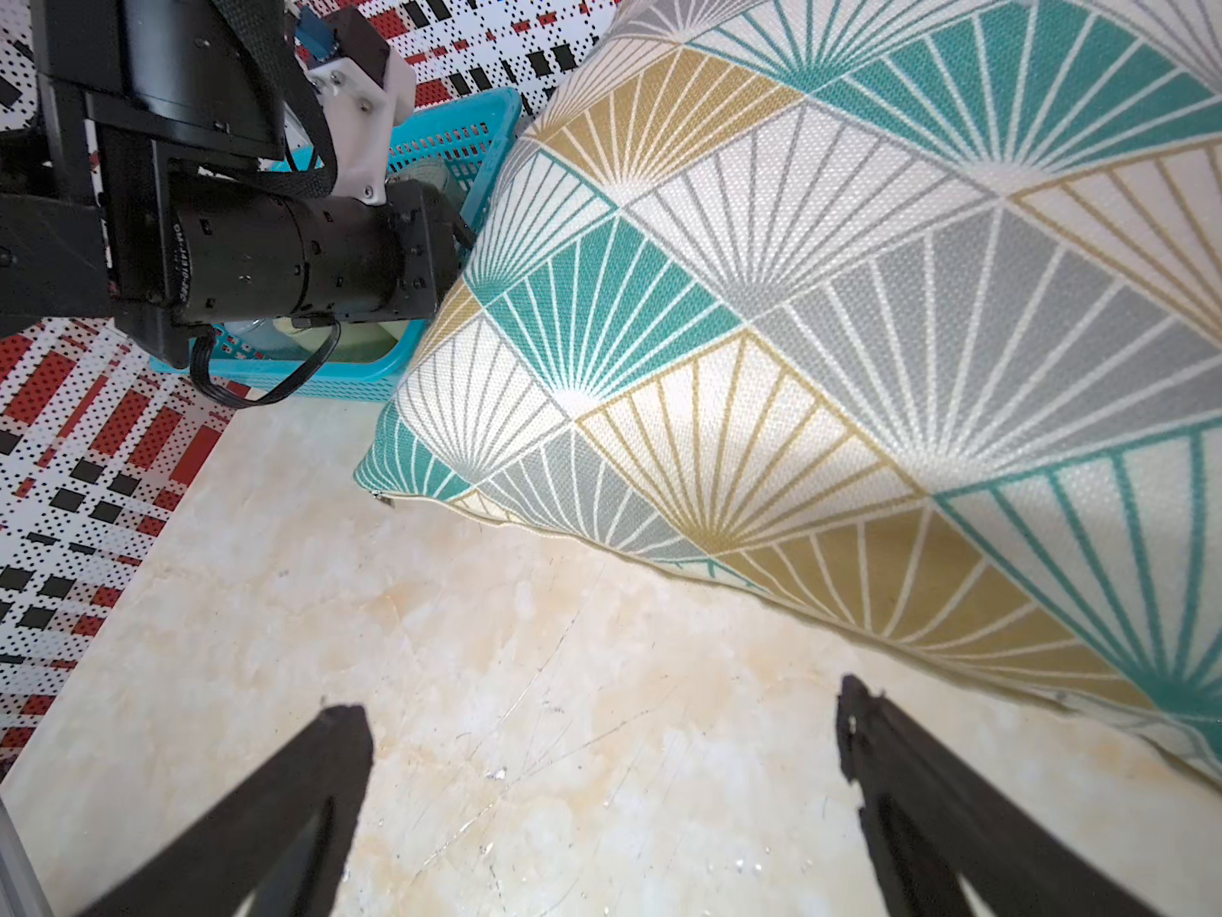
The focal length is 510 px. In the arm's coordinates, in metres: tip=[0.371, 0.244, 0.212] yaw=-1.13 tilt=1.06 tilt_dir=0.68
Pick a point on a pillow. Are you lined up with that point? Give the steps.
Pillow: at (894, 315)
Where the gripper would land if lowered vertically: (756, 775)
Offset right in the picture ~ 0.079 m
Offset up in the picture ~ 0.107 m
Picture right, in the arm's axes = (cos(yaw), sin(yaw)) = (cos(-1.13), sin(-1.13)) = (0.427, -0.904)
Picture up, in the arm's axes = (-sin(yaw), cos(yaw)) = (0.904, 0.427)
Move = offset right * picture right + offset up * picture up = 0.079 * (0.427, -0.904) + 0.107 * (0.904, 0.427) = (0.130, -0.026) m
Target = tip + move = (0.371, 0.244) + (0.130, -0.026) = (0.501, 0.218) m
Length of the move = sqrt(0.130**2 + (-0.026)**2) = 0.133 m
Lined up (within 0.02 m)? 0.133 >= 0.02, so no
